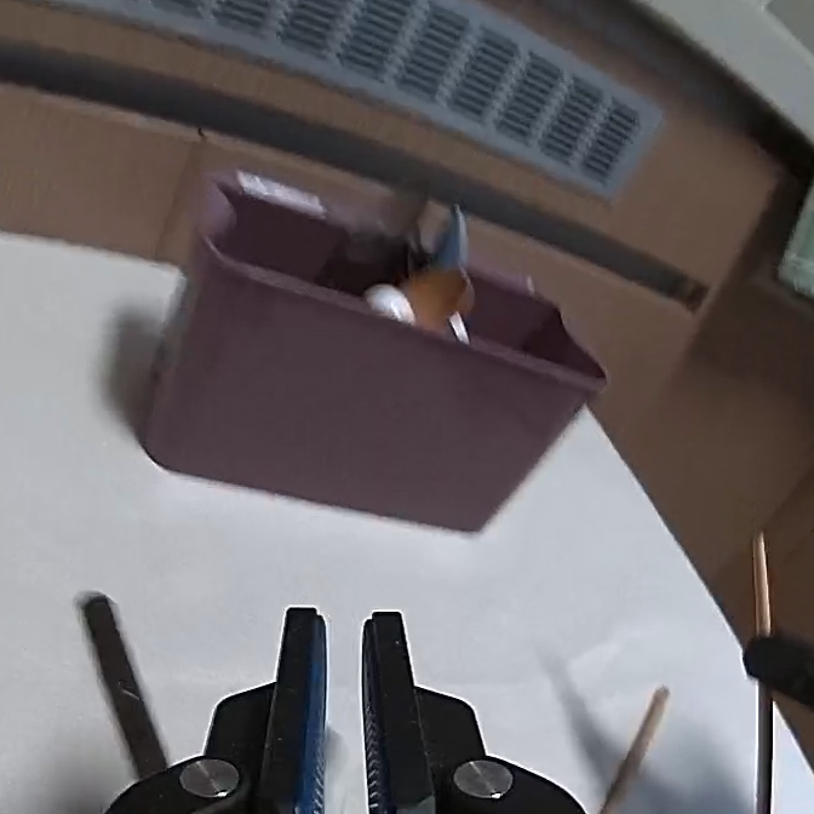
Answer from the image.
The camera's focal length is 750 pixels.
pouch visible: no
